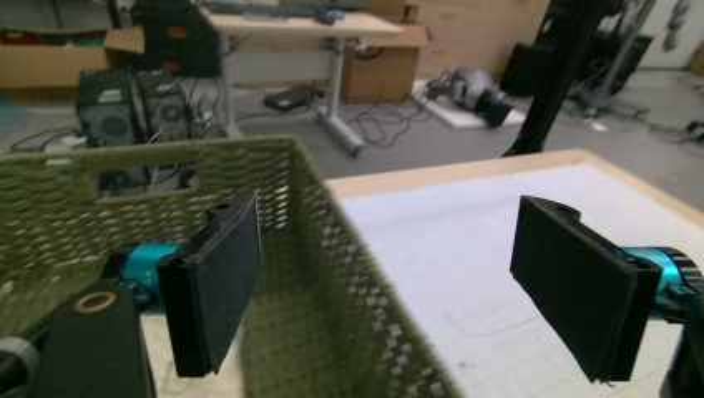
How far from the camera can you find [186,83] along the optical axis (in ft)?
7.89

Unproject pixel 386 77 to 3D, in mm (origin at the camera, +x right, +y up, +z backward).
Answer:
(242, 828, -2464)

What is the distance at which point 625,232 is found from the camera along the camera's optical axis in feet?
1.63

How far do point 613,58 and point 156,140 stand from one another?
3.74 m

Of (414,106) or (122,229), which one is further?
(414,106)

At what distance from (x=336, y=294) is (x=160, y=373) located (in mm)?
137

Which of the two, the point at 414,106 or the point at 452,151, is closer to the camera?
the point at 452,151

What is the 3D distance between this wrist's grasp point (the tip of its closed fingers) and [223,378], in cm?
21.8

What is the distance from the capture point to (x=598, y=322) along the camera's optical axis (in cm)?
6.8

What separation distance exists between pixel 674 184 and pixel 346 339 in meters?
2.60

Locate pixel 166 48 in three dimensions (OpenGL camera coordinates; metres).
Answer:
(-1.193, 0.966, -2.316)

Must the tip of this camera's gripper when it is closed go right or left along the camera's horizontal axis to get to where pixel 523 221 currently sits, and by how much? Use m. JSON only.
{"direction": "right", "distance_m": 0.036}

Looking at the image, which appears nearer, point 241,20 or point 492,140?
point 241,20

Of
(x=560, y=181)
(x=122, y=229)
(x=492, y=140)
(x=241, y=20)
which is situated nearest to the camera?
(x=122, y=229)

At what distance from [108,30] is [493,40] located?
284.1cm

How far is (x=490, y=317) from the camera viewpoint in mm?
346

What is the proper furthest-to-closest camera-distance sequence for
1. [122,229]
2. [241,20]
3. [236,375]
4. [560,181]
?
[241,20], [560,181], [122,229], [236,375]

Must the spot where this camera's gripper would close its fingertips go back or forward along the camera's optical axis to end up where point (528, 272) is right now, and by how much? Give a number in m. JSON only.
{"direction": "back", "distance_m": 0.019}

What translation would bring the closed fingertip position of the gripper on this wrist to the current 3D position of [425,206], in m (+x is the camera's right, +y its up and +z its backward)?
(0.091, -0.005, -0.375)

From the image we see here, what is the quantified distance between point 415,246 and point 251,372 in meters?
0.23

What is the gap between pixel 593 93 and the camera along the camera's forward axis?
3.14 m

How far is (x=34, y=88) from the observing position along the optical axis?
1914 millimetres

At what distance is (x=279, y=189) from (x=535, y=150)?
142.8 cm

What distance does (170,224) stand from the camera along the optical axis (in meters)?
0.34

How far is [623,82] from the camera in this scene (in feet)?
11.09

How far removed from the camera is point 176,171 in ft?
5.10

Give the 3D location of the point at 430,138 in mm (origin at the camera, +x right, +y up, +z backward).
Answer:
(485, 359, -2180)
